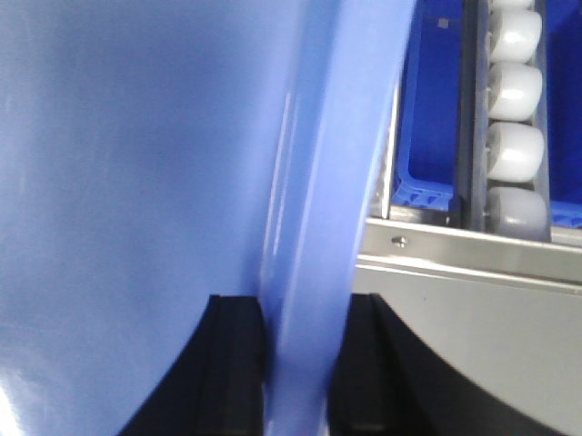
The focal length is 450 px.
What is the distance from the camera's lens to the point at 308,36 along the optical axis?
0.520ft

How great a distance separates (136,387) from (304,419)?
115 millimetres

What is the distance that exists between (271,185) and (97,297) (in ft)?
0.270

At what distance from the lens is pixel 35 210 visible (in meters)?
0.181

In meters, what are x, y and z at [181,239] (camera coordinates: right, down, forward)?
(-0.042, 0.014, 0.175)

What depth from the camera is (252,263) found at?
0.571 ft

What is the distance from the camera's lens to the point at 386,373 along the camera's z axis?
8.4cm

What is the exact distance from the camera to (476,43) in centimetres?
25.8

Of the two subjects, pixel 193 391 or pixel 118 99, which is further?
pixel 118 99

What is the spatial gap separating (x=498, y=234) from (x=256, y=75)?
151 millimetres

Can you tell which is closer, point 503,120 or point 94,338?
point 94,338

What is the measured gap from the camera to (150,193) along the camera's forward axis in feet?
0.569

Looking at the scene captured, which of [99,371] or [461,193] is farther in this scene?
[461,193]

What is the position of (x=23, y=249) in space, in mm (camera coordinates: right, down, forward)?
(-107, 19, 181)

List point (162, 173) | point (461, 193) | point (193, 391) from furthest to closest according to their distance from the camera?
point (461, 193)
point (162, 173)
point (193, 391)

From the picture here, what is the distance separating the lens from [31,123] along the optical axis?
179mm

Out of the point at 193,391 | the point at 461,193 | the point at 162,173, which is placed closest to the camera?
the point at 193,391

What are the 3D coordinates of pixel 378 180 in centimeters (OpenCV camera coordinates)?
(5.0, -1.3, 25.4)

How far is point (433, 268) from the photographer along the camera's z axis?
11.48 inches

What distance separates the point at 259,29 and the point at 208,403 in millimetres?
143

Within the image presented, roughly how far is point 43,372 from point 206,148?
0.112 m

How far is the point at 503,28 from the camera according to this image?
0.834ft

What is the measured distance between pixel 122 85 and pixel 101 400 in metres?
0.125
